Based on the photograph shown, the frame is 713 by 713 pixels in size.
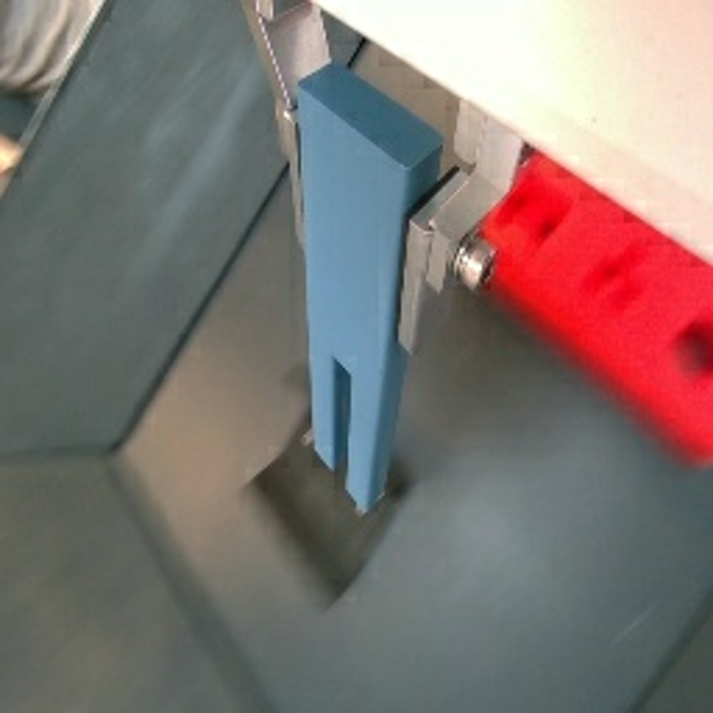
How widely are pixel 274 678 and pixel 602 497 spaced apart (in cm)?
33.1

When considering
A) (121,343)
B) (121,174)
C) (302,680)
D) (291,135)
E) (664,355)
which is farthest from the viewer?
(121,343)

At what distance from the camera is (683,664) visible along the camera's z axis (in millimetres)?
316

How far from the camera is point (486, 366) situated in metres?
0.403

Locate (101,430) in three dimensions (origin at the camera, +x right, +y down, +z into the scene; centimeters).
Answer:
(-29.7, 6.7, 52.0)

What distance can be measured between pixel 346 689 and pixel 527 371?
0.910 feet

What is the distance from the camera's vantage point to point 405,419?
1.383 feet

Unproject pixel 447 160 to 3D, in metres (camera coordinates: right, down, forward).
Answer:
(0.101, -0.151, 0.444)

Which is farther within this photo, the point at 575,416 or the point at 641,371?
the point at 575,416

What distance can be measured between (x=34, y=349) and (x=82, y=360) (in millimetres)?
48

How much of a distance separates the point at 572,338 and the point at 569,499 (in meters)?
0.102

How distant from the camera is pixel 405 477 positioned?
0.410 metres

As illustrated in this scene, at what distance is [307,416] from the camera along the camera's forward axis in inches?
17.61

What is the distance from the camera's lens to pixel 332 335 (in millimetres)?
167

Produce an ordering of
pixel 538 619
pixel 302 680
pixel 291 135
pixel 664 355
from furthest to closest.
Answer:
pixel 302 680 → pixel 538 619 → pixel 664 355 → pixel 291 135

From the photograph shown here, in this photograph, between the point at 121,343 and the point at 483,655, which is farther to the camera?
the point at 121,343

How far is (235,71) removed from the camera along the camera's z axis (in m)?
0.468

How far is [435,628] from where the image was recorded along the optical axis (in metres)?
0.386

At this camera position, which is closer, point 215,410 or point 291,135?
point 291,135

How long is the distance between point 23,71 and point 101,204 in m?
0.619

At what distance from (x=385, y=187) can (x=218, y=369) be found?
1.395ft

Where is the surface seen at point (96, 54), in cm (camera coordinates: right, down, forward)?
(-25.4, -22.9, 43.4)

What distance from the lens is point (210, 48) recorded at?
45.8 centimetres
